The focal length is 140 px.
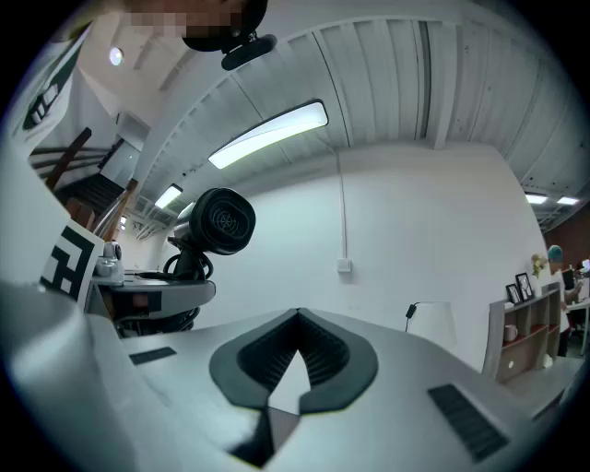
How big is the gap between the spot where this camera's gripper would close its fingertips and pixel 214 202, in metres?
0.119

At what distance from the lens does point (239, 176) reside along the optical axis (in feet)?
6.122

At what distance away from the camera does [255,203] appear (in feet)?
5.151

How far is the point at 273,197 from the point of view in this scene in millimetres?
1473

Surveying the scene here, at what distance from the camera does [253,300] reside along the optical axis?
1.067 metres

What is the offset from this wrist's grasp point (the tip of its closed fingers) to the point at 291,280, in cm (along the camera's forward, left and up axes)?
(89.8, 2.6, -27.7)

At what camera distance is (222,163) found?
1.246 metres

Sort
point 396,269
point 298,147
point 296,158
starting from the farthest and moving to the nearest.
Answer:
point 296,158 > point 298,147 > point 396,269

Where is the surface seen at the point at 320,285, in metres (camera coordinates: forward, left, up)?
(0.905, -0.163, -0.332)

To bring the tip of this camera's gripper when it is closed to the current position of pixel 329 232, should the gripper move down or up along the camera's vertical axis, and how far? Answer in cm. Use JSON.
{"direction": "up", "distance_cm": 7.9}

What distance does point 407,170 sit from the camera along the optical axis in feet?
3.105

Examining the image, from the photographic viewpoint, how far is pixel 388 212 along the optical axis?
89.6cm

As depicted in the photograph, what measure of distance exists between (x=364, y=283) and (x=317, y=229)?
0.527 m

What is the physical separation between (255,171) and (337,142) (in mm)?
1117

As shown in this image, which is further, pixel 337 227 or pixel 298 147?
pixel 298 147

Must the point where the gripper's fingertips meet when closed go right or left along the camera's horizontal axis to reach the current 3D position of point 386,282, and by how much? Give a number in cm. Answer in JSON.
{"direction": "right", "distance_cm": 55.6}

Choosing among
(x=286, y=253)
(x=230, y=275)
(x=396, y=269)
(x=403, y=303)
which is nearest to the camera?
(x=403, y=303)

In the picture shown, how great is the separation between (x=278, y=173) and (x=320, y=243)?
109.3 cm

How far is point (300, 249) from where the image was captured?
1083 millimetres

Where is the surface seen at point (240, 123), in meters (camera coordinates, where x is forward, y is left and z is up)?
(1.168, 0.586, 1.176)

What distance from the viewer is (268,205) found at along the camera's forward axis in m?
1.456

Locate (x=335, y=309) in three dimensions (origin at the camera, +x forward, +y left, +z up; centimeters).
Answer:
(80.3, -24.5, -46.0)

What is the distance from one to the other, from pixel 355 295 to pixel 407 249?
450 millimetres

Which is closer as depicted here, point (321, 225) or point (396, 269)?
point (396, 269)

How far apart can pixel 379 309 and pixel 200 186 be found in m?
2.893

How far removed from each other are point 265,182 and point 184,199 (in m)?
2.123

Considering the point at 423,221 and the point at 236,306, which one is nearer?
the point at 423,221
